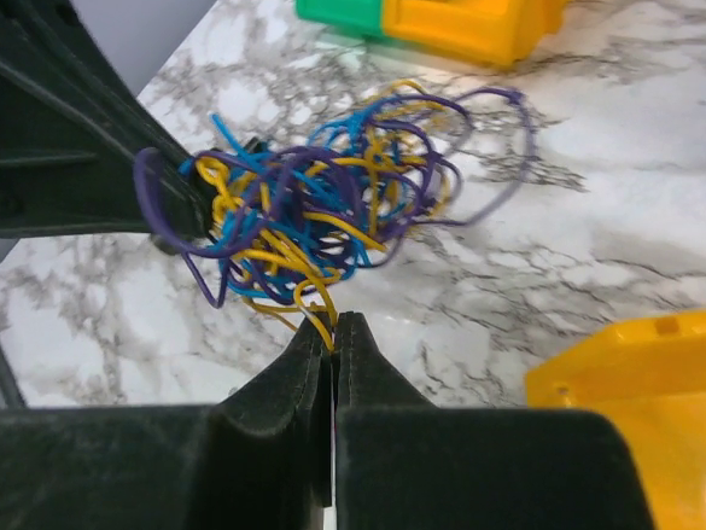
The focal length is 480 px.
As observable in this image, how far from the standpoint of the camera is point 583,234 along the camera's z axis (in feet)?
0.874

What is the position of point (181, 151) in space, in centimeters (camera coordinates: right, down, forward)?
(-5.3, -3.5, 14.7)

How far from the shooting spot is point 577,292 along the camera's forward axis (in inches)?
10.02

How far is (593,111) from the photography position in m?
0.297

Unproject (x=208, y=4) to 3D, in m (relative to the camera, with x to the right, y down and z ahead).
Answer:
(-0.208, -0.374, 0.672)

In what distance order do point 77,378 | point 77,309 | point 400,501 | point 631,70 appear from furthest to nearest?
point 77,309, point 77,378, point 631,70, point 400,501

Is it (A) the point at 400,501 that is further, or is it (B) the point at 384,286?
(B) the point at 384,286

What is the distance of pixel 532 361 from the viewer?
0.250 meters

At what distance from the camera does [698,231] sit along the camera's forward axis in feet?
0.787

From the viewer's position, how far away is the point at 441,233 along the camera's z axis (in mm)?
310

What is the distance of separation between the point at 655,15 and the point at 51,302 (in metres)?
0.579

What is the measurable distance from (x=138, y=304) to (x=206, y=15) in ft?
1.353

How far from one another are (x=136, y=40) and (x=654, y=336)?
69.4 cm

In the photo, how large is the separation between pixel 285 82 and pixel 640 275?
1.182ft

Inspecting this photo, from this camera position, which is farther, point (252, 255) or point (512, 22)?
point (512, 22)

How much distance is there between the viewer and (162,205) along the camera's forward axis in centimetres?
14.1

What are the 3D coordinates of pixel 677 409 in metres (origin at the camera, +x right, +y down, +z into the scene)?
(0.147, 0.066, 0.212)

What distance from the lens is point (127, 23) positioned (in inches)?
24.18

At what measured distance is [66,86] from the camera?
5.39 inches

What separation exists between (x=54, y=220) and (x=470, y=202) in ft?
0.772

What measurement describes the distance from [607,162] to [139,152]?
25.8cm

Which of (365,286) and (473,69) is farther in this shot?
(473,69)

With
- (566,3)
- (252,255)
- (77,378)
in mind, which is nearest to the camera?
(252,255)
